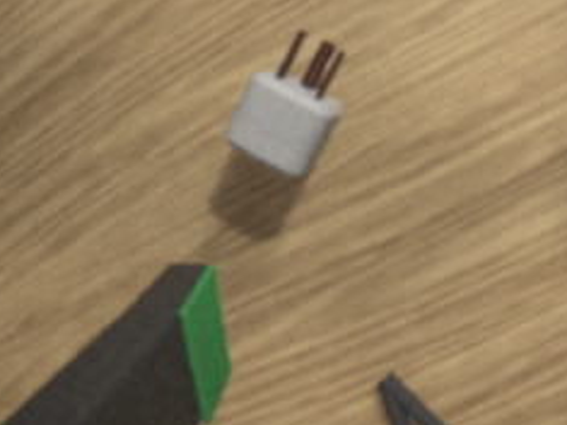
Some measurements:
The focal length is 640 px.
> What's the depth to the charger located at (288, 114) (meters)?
0.170 meters
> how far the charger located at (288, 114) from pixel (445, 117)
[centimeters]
5.3 centimeters
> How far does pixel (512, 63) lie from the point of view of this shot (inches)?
7.2 inches
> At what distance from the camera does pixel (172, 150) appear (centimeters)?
21.4 centimeters
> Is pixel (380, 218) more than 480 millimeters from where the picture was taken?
no
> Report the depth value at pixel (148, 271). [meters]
0.226 meters
